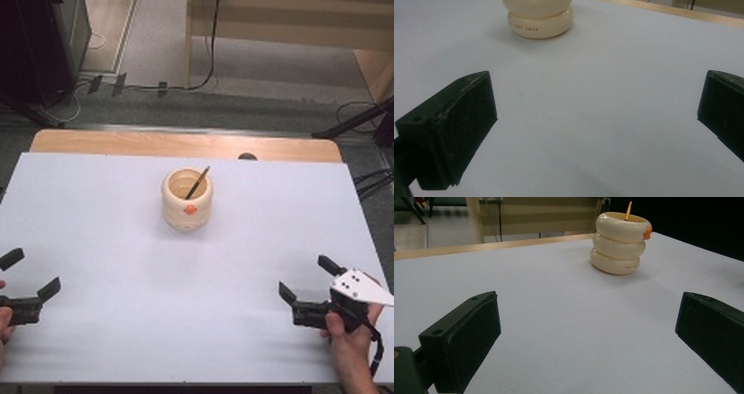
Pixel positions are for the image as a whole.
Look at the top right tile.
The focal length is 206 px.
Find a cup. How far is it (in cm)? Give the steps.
Location: (538, 5)
Endpoints: (504, 4), (570, 4)
Apparent size = 570 - 504 = 66 px
Physical size ≈ 9.1 cm
Distance = focal length · physical size / apparent size = 206 · 9.1 / 66 = 28.4 cm
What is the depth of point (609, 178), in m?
0.15
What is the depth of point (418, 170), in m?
0.06
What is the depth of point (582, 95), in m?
0.21
